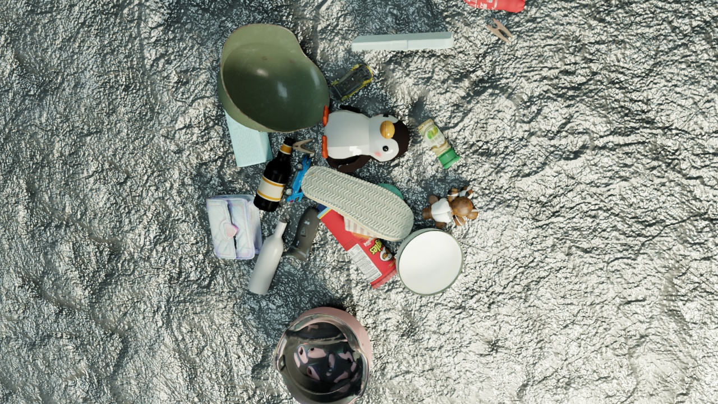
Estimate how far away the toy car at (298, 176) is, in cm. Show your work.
Endpoints: (309, 155), (292, 202)
Physical size ≈ 11.7 cm
Size in pixels = sqrt((309 - 292)^2 + (202 - 155)^2) = 50 px
Focal length ≈ 510 px
Distance from the camera = focal length * physical size / size in pixels = 510 * 11.7 / 50 = 119.3 cm
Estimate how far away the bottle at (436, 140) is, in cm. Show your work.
Endpoints: (422, 122), (453, 164)
Physical size ≈ 11.2 cm
Size in pixels = sqrt((453 - 422)^2 + (164 - 122)^2) = 52 px
Distance from the camera = focal length * physical size / size in pixels = 510 * 11.2 / 52 = 109.8 cm
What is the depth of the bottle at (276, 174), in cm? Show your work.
Endpoints: (290, 137), (262, 210)
Physical size ≈ 18.6 cm
Size in pixels = sqrt((290 - 262)^2 + (210 - 137)^2) = 78 px
Distance from the camera = focal length * physical size / size in pixels = 510 * 18.6 / 78 = 121.6 cm
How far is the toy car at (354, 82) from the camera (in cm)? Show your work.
Endpoints: (333, 97), (371, 70)
Physical size ≈ 10.4 cm
Size in pixels = sqrt((371 - 333)^2 + (97 - 70)^2) = 47 px
Distance from the camera = focal length * physical size / size in pixels = 510 * 10.4 / 47 = 112.9 cm
